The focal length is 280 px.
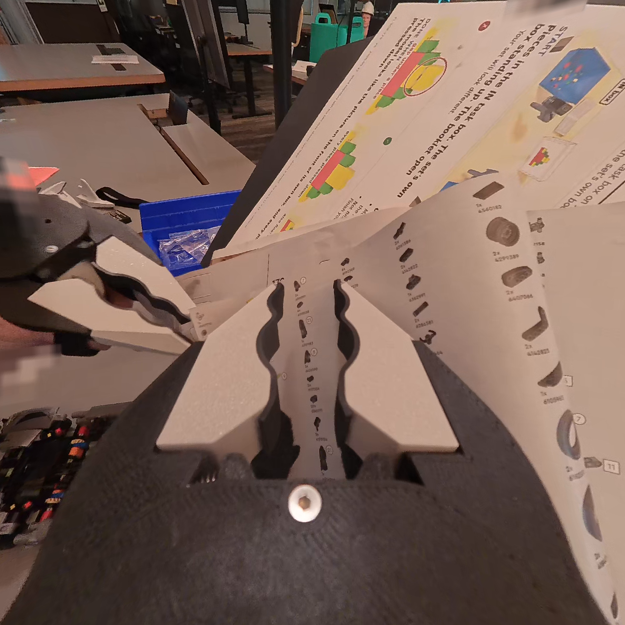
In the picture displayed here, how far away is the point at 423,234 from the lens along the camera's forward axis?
0.404ft

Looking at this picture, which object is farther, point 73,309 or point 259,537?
point 73,309

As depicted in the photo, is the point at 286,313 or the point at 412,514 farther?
the point at 286,313

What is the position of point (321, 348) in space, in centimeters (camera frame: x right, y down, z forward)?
(0.5, 2.0, 15.7)

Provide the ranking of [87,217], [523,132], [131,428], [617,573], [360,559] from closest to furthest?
[360,559]
[131,428]
[617,573]
[523,132]
[87,217]

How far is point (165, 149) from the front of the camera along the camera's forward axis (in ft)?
2.903

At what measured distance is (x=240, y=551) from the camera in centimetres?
4.4

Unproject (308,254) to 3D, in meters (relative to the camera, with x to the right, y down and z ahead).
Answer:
(-0.003, -0.037, 0.178)

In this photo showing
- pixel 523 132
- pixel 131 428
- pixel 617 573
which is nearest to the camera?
pixel 131 428

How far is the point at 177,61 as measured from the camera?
409.0 cm

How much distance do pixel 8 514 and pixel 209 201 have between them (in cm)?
51.5

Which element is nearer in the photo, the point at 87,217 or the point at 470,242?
the point at 470,242

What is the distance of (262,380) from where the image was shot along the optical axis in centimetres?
7.8

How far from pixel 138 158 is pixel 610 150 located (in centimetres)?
103.5

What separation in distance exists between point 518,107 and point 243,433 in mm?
220

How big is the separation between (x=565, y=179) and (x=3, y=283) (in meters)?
0.317

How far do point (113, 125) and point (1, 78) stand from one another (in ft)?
1.950

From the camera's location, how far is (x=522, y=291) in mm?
102

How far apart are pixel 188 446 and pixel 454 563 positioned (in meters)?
0.054

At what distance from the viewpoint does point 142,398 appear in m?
0.072

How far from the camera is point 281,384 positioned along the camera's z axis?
0.554ft

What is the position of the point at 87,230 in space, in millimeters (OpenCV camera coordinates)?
(-158, -57, 192)

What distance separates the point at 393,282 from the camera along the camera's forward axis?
0.430ft
